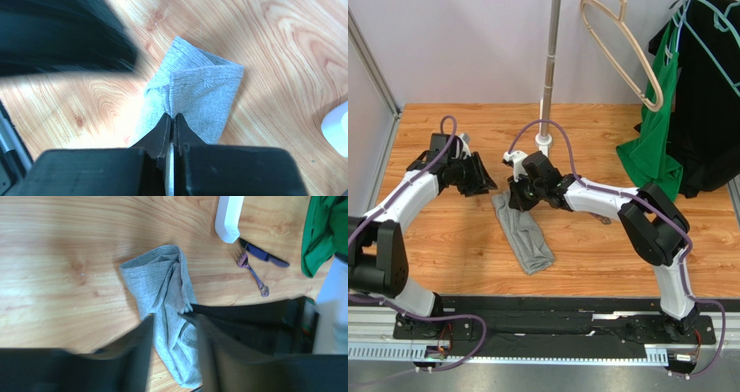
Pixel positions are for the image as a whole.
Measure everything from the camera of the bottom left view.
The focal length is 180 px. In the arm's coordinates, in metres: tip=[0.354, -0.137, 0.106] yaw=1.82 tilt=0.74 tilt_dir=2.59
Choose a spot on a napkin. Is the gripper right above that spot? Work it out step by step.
Napkin: pixel (163, 288)
Spot straight below the gripper: (142, 292)
Error right in the image ≈ 0.027 m
Error up in the image ≈ 0.000 m
Image right, in the arm's axes = (cos(yaw), sin(yaw)) = (cos(1.82), sin(1.82)) = (-0.247, 0.969)
Image up, in the arm's axes = (-sin(yaw), cos(yaw)) = (-0.969, -0.247)
Move = error right * image right + error up * image up = 0.027 * (-0.247, 0.969) + 0.000 * (-0.969, -0.247) = (-0.007, 0.026) m
Target = tip + move = (0.354, -0.137) + (-0.007, 0.026) = (0.347, -0.111) m
Length of the move = sqrt((-0.007)^2 + 0.026^2) = 0.027 m
Lined up (within 0.02 m)? 0.027 >= 0.02, so no
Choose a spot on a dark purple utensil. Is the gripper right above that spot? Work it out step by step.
Dark purple utensil: pixel (263, 256)
Spot straight below the gripper: (142, 292)
Error right in the image ≈ 0.270 m
Error up in the image ≈ 0.018 m
Image right, in the arm's axes = (cos(yaw), sin(yaw)) = (cos(1.82), sin(1.82)) = (-0.247, 0.969)
Image up, in the arm's axes = (-sin(yaw), cos(yaw)) = (-0.969, -0.247)
Move = error right * image right + error up * image up = 0.270 * (-0.247, 0.969) + 0.018 * (-0.969, -0.247) = (-0.084, 0.257) m
Target = tip + move = (0.354, -0.137) + (-0.084, 0.257) = (0.270, 0.120) m
Length of the move = sqrt((-0.084)^2 + 0.257^2) = 0.270 m
Lined up (within 0.02 m)? 0.270 >= 0.02, so no
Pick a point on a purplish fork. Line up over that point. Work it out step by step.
Purplish fork: pixel (253, 273)
Spot straight below the gripper: (142, 292)
Error right in the image ≈ 0.246 m
Error up in the image ≈ -0.015 m (measured in the arm's xy plane; from this camera angle, the point appears above the landing spot)
Image right, in the arm's axes = (cos(yaw), sin(yaw)) = (cos(1.82), sin(1.82)) = (-0.247, 0.969)
Image up, in the arm's axes = (-sin(yaw), cos(yaw)) = (-0.969, -0.247)
Move = error right * image right + error up * image up = 0.246 * (-0.247, 0.969) + (-0.015) * (-0.969, -0.247) = (-0.046, 0.242) m
Target = tip + move = (0.354, -0.137) + (-0.046, 0.242) = (0.308, 0.105) m
Length of the move = sqrt((-0.046)^2 + 0.242^2) = 0.246 m
Lined up before the move (within 0.02 m)? 0.246 >= 0.02, so no
